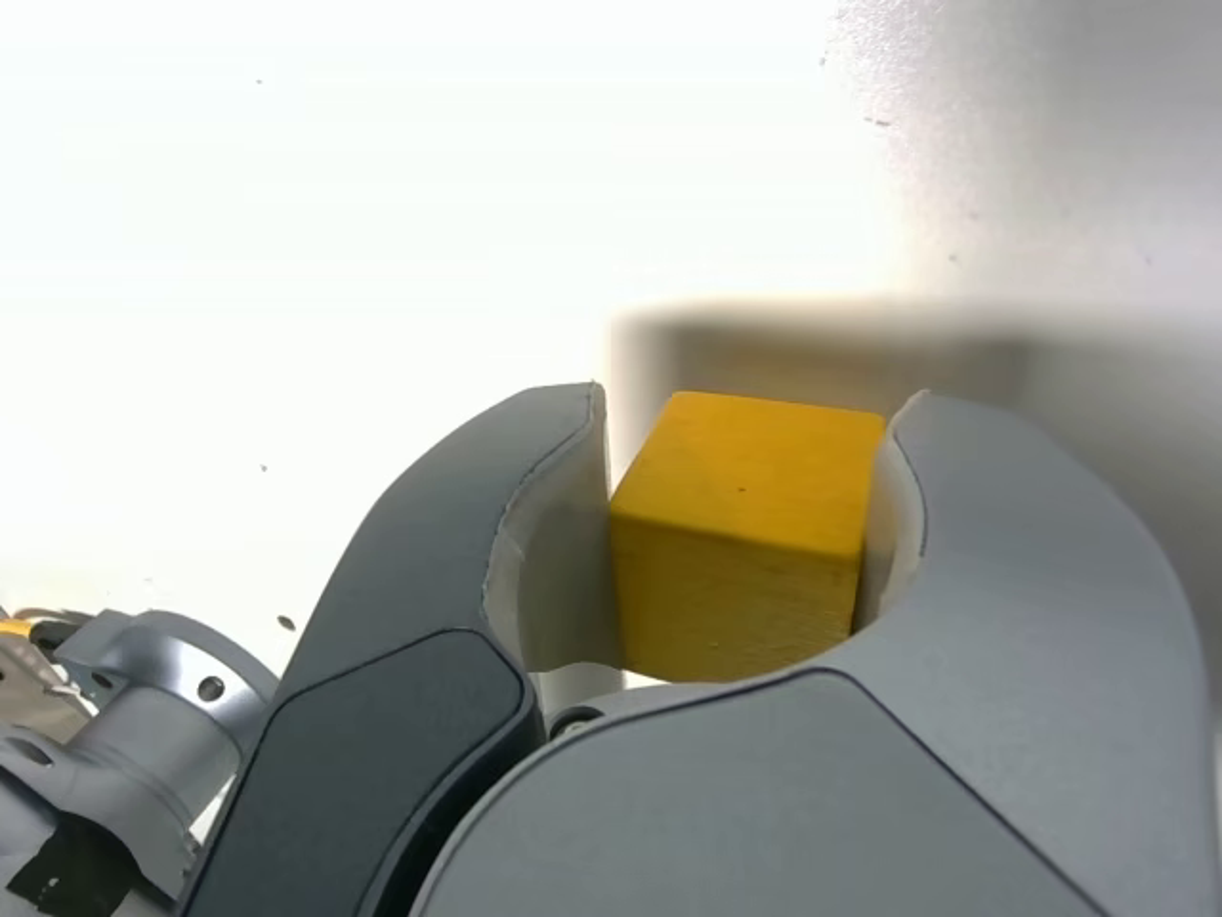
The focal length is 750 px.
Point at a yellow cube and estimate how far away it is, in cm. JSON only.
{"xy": [739, 501], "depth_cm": 11.2}
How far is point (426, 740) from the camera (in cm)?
6.5
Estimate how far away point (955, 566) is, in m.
0.071
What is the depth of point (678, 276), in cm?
15.4
